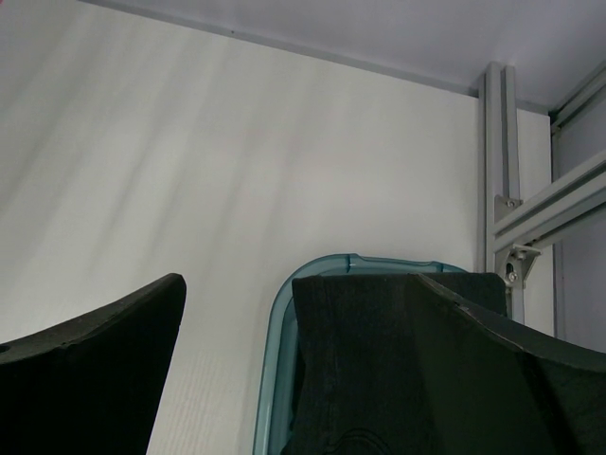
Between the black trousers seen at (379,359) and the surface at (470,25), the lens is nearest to the black trousers seen at (379,359).
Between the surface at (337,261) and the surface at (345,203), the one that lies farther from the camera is the surface at (345,203).
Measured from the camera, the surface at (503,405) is eight centimetres away.
